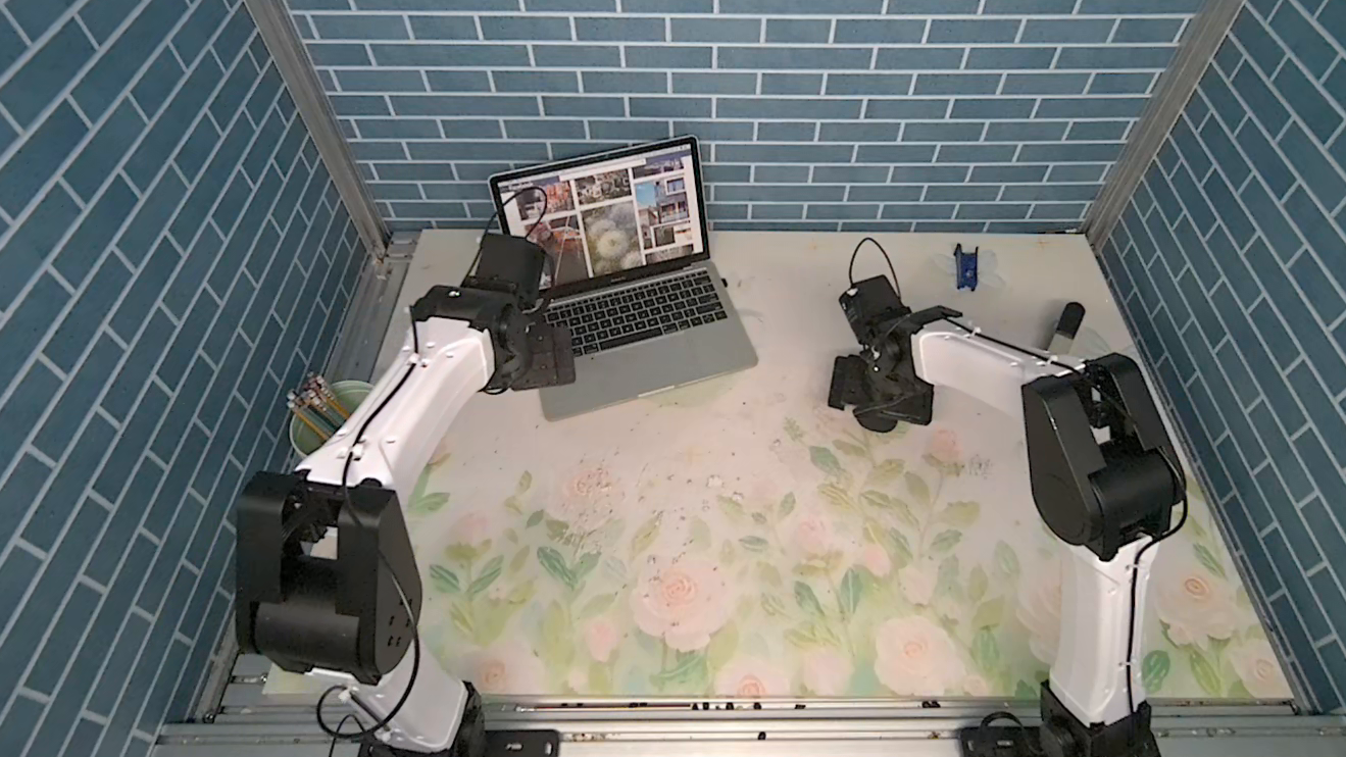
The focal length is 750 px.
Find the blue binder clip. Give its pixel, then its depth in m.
(967, 263), 1.174 m
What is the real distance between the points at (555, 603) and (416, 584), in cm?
39.6
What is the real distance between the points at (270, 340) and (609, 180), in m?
0.49
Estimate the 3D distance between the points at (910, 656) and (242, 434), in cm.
82.2
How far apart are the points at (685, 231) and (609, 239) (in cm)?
11.7
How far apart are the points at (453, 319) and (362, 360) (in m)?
0.58
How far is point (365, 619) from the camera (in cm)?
45.0
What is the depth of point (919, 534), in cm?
91.5
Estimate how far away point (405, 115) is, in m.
1.09
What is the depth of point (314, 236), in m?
1.09
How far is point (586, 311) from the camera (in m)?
1.12
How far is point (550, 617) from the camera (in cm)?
85.3
